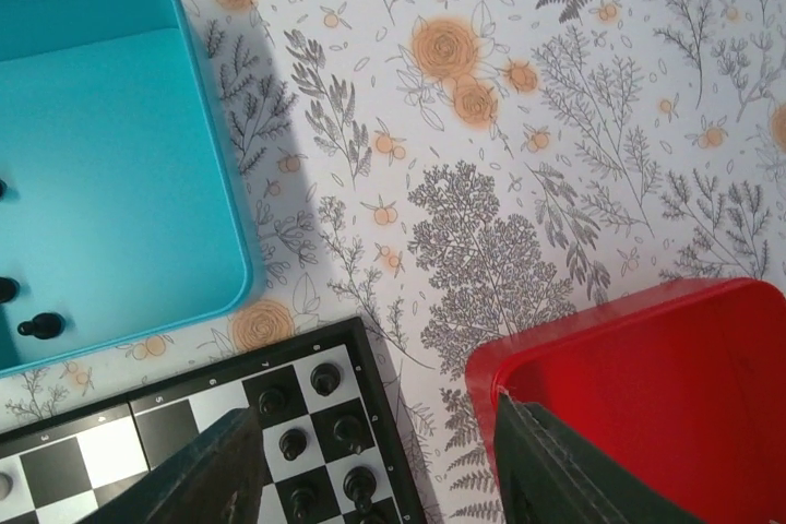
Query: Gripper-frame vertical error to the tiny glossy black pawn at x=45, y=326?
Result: 7.6 cm down.
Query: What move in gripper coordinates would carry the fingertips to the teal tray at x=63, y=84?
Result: 20.2 cm left, 5.0 cm up, 22.7 cm forward.
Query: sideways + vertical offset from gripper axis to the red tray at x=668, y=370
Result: 19.0 cm right, 12.9 cm down.
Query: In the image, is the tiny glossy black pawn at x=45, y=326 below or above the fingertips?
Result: Above.
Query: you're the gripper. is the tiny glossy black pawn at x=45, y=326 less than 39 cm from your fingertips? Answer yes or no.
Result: Yes.
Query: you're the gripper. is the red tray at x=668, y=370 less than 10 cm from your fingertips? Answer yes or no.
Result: No.
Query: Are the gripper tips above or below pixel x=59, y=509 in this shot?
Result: Above.
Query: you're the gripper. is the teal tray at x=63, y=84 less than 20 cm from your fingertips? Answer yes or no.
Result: No.
